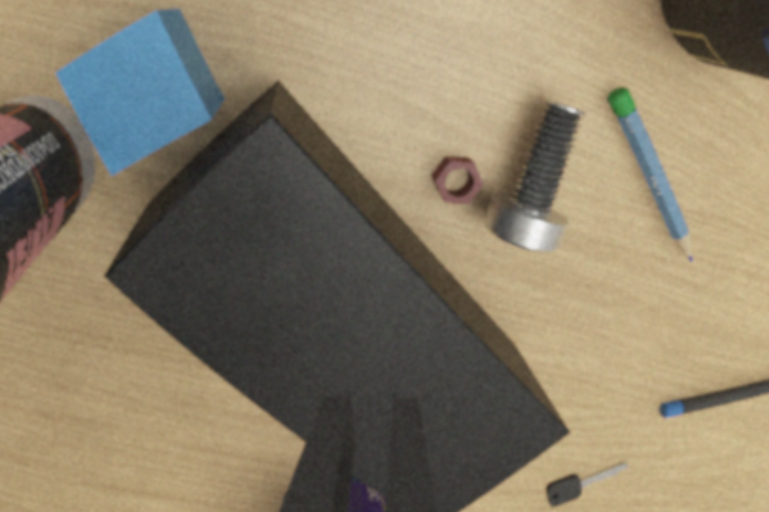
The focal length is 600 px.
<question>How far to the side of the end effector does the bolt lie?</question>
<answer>4.8 cm right</answer>
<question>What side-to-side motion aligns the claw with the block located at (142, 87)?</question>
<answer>7.2 cm left</answer>
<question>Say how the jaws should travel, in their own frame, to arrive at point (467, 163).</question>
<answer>2.4 cm right, 0.5 cm up, 12.4 cm forward</answer>
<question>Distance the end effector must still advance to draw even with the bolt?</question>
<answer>11.8 cm</answer>
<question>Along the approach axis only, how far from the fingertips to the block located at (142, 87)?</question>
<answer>7.7 cm</answer>
